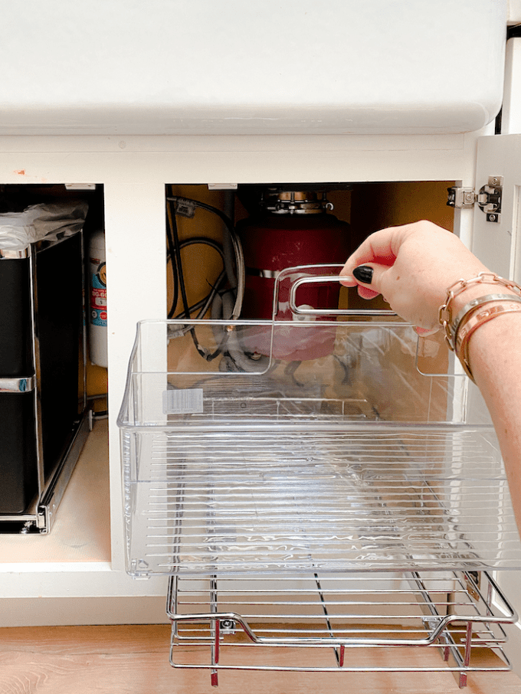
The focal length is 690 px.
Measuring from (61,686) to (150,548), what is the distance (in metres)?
0.33

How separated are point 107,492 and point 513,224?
727 millimetres

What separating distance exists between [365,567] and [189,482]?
0.18 m

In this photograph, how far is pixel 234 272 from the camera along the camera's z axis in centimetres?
120

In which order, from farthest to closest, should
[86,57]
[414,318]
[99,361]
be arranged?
[99,361], [86,57], [414,318]

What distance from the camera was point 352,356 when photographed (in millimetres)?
957

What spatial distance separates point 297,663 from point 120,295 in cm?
52

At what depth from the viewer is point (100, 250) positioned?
115 centimetres

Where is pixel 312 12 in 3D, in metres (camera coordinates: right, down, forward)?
(0.05, -0.34, 0.70)

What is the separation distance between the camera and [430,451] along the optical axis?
2.71ft

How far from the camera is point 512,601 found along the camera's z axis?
2.50 feet

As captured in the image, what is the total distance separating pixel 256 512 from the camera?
2.19 ft

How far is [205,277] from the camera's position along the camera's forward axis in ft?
4.52

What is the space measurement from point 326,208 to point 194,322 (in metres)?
0.41

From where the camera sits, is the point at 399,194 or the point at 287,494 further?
the point at 399,194

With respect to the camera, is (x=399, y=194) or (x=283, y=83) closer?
(x=283, y=83)

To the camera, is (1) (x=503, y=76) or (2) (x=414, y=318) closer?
(2) (x=414, y=318)

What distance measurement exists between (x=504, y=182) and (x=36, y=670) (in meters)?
0.81

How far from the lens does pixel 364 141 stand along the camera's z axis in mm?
822

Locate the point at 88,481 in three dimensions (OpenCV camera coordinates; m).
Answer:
(-0.28, 0.22, 1.14)

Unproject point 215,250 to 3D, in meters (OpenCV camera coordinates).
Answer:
(-0.09, -0.19, 1.37)

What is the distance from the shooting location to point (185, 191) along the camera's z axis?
4.28 ft

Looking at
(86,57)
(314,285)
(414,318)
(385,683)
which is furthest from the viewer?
(314,285)
